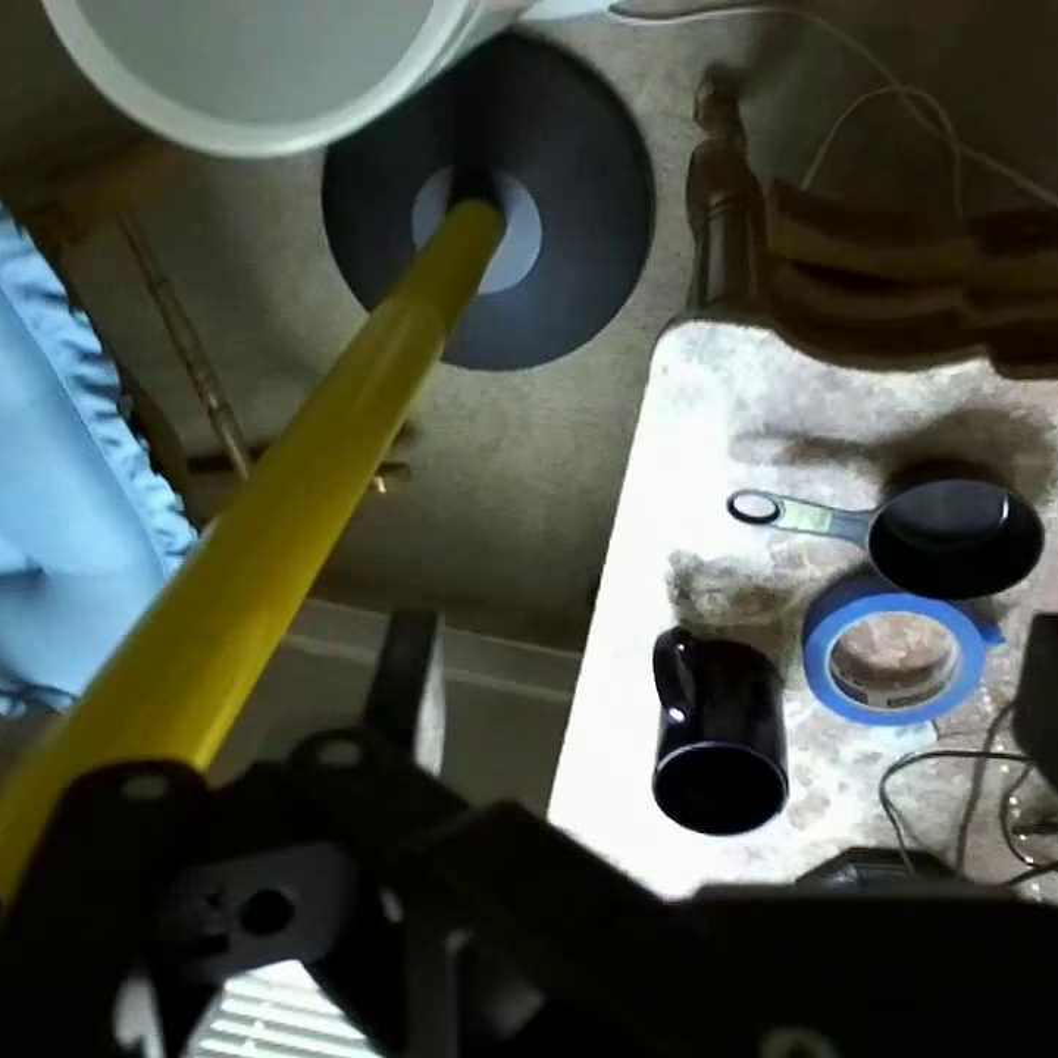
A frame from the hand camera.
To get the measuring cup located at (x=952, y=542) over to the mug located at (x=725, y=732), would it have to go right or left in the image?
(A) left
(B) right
A
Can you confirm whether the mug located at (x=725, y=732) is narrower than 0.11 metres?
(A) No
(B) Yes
B
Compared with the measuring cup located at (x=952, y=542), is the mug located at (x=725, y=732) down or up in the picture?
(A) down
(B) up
A
